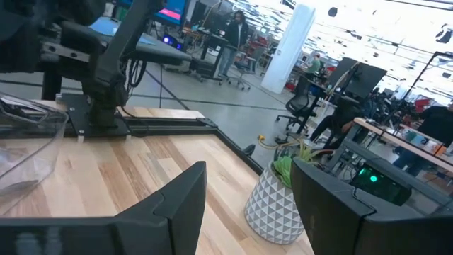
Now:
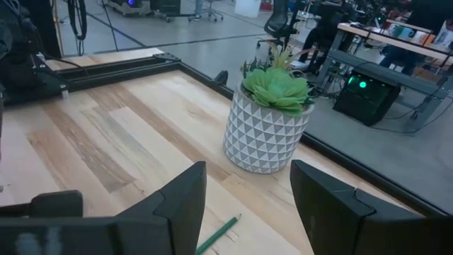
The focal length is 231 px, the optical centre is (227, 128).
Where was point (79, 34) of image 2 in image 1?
[133, 82]
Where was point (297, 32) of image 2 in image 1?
[316, 115]
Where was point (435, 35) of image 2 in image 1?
[446, 147]
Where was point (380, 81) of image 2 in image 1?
[391, 179]
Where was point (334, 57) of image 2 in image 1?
[348, 146]
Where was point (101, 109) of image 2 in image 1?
[152, 155]
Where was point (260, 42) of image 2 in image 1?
[279, 117]
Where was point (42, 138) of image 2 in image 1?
[108, 169]
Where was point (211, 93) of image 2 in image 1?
[239, 161]
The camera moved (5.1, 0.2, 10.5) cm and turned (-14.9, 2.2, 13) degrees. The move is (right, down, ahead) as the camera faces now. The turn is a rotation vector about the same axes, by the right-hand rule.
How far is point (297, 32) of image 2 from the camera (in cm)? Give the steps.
In image 1: (316, 115)
Lens distortion: small
Without the rotation = (316, 115) rotated by (14.9, -2.2, -13) degrees = (299, 33)
Parallax in x = 299 - 297 = 2 px, too small to triangulate
Estimated depth ≈ 350.3 cm
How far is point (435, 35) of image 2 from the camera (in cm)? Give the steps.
In image 1: (446, 147)
Lens distortion: small
Without the rotation = (446, 147) rotated by (14.9, -2.2, -13) degrees = (430, 38)
Parallax in x = 430 - 435 = -5 px, too small to triangulate
Estimated depth ≈ 236.3 cm
